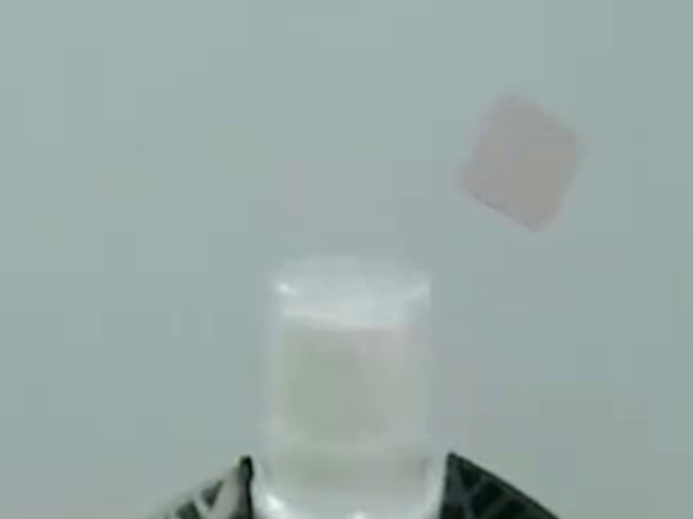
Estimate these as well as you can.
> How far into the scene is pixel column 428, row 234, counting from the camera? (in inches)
20.4 in
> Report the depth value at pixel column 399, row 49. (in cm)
49.9 cm
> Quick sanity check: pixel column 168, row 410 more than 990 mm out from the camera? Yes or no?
No
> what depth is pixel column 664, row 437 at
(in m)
0.552 m
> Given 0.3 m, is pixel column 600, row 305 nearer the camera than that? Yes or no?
No
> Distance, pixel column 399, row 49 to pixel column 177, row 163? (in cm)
12.0 cm
